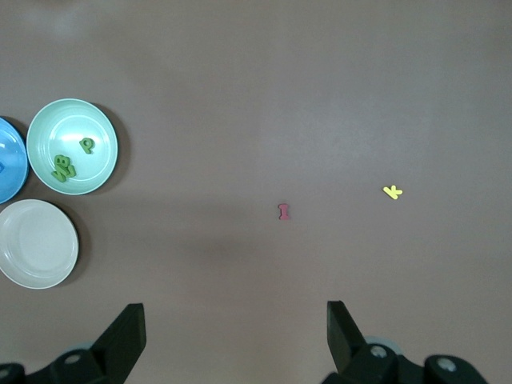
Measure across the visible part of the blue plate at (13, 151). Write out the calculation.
Actual size ≈ 14.3 cm
Edge pixels: (14, 128), (14, 195)
Size in the image = 195 - 128 = 67 px
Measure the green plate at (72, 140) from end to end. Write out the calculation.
Actual size ≈ 19.8 cm
Edge pixels: (72, 99), (72, 194)
Size in the image = 194 - 99 = 95 px
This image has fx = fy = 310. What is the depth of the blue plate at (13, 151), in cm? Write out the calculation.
Depth = focal length · actual size / size in the image = 310 · 14.3 / 67 = 66.2 cm
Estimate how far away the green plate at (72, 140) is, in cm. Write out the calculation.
Depth = focal length · actual size / size in the image = 310 · 19.8 / 95 = 64.6 cm
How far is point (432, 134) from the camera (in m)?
0.60
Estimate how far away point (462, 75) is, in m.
0.59
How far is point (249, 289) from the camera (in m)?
0.66
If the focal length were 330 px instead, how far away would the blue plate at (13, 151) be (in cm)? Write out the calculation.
Depth = focal length · actual size / size in the image = 330 · 14.3 / 67 = 70.4 cm
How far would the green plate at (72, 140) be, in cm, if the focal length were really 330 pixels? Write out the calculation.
Depth = focal length · actual size / size in the image = 330 · 19.8 / 95 = 68.8 cm
